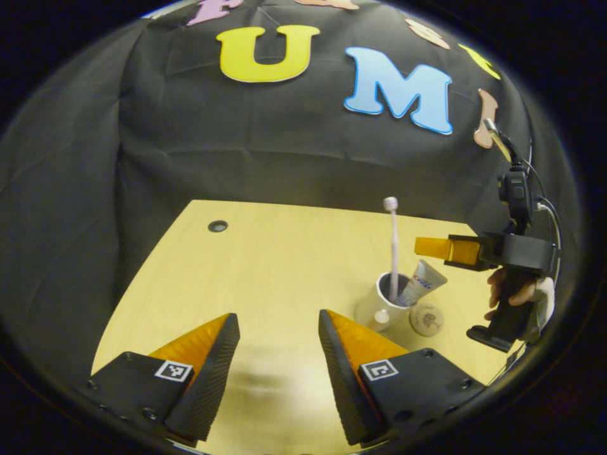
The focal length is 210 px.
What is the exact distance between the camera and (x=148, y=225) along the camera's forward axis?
0.64 m

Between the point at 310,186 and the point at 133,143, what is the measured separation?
646mm

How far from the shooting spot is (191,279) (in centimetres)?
37.6

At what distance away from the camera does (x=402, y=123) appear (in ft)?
1.63

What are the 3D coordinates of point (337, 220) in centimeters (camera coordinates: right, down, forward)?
(10.9, -2.4, 63.0)

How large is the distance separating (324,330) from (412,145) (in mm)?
658

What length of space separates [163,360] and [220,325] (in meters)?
0.06

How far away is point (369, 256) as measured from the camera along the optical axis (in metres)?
0.50

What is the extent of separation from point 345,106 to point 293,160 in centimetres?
24.6

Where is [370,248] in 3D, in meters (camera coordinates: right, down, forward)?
(0.186, 0.062, 0.533)

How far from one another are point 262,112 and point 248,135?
0.09 metres

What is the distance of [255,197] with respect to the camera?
0.64 meters

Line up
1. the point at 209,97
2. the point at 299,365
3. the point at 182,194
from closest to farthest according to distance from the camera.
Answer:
the point at 299,365
the point at 209,97
the point at 182,194

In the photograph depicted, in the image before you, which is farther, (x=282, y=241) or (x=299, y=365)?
(x=282, y=241)

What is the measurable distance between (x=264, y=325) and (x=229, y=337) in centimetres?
22.5

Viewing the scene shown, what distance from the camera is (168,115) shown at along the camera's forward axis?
16.76 inches

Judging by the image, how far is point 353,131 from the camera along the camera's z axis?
520 mm

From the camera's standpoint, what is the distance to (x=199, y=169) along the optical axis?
0.56 m

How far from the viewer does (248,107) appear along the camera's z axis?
454 mm

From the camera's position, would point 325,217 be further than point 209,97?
Yes

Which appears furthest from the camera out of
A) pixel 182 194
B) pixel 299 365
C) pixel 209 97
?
pixel 182 194

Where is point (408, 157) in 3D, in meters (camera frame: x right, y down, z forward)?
(0.350, -0.257, 0.560)
